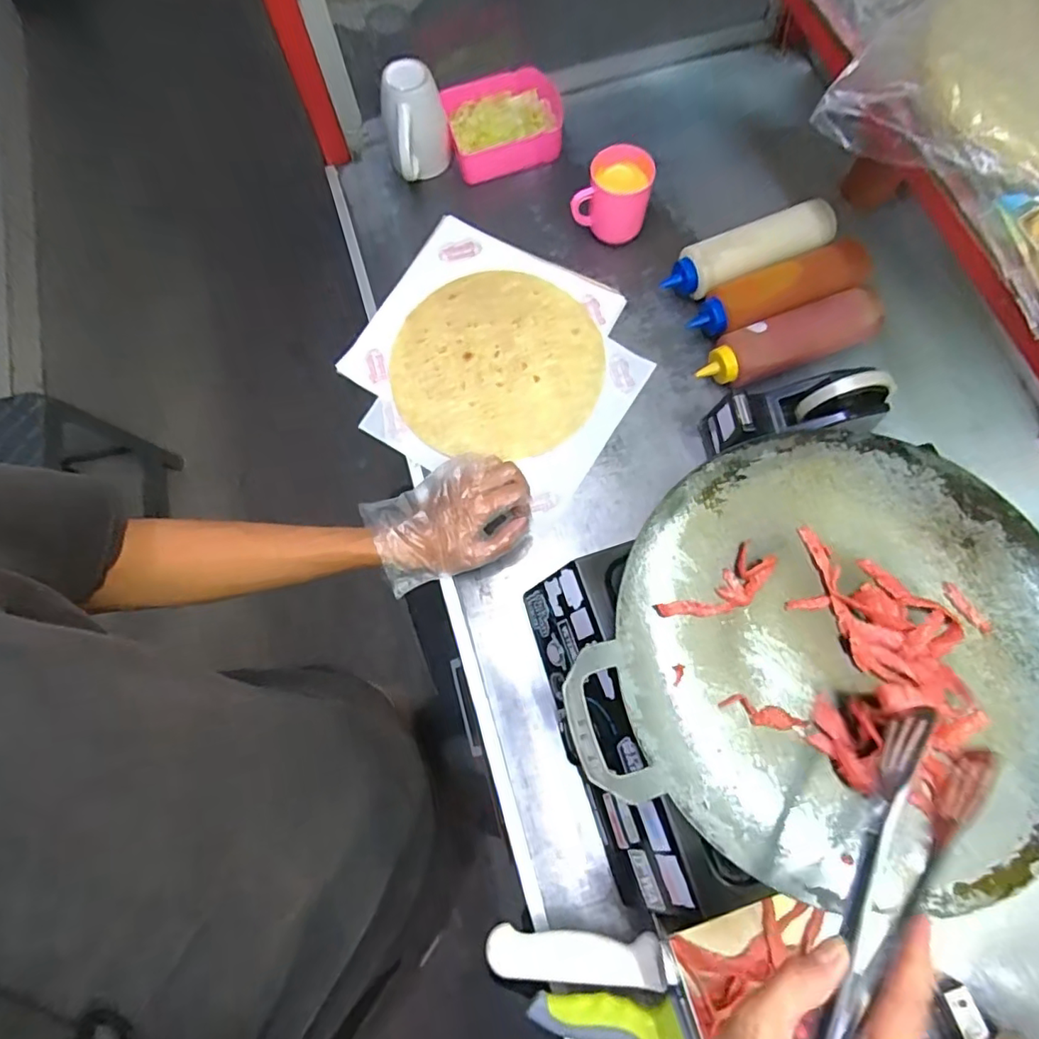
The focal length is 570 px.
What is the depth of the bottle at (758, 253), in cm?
67.3
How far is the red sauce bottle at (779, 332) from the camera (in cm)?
64.0
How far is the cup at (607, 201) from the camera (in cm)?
69.6
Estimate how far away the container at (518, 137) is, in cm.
77.0
